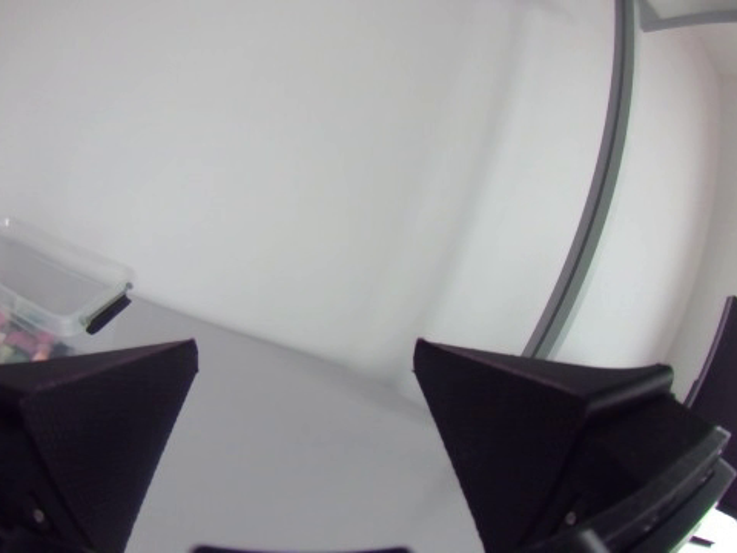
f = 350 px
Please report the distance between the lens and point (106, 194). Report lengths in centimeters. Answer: Close to 58.5 centimeters.
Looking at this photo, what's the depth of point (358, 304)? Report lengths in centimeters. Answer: 78.9 centimeters from the camera.
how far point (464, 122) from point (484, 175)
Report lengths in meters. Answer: I get 0.132 meters.
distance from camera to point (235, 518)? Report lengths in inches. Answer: Close to 12.2 inches.
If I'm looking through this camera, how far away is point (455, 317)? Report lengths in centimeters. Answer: It's 85.9 centimeters away.
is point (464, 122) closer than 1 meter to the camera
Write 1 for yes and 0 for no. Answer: 1
